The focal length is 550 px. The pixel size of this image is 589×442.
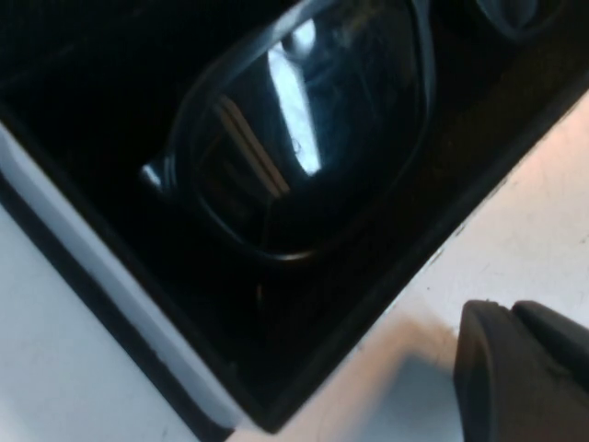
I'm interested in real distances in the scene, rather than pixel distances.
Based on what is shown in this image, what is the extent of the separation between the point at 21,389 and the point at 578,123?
0.493ft

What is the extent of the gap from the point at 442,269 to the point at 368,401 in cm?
3.5

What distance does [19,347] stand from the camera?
0.344 ft

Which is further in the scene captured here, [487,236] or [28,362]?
[487,236]

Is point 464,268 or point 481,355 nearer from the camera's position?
point 481,355

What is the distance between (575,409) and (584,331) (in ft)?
0.11

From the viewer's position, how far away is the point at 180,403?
109 millimetres

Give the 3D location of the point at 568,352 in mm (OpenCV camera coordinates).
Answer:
(43, 19, 88)

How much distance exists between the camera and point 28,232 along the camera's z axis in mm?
111

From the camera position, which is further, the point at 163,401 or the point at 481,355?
the point at 163,401

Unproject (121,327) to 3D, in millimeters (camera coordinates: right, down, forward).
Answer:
(-33, 19, 109)

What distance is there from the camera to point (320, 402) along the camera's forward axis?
115mm

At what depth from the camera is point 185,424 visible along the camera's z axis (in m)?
0.11

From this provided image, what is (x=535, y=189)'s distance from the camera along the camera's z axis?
14.3 centimetres

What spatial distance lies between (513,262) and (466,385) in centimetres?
4.2

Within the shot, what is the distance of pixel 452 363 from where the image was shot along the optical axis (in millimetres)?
125

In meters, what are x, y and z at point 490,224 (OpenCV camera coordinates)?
(0.049, -0.001, 0.137)

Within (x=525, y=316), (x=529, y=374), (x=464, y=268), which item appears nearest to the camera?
(x=529, y=374)

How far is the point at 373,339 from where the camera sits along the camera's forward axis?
0.400 feet

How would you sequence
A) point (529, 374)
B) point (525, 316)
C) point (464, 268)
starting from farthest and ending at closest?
point (464, 268)
point (525, 316)
point (529, 374)

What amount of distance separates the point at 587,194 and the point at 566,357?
0.242 ft

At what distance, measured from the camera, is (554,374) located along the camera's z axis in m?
0.08
